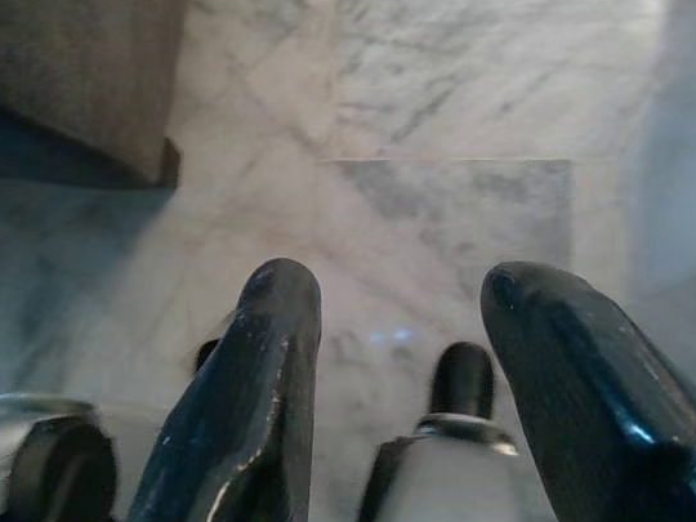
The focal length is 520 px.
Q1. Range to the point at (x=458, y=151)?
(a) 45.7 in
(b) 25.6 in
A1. b

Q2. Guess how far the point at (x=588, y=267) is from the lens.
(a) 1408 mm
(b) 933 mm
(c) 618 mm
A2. c

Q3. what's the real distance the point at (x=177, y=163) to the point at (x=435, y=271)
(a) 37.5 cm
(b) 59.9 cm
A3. a

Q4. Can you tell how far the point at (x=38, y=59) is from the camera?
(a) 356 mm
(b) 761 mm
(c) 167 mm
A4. a

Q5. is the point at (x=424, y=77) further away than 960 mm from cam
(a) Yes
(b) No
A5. b

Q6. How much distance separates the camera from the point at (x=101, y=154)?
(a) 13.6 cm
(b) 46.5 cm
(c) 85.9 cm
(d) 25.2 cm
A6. b

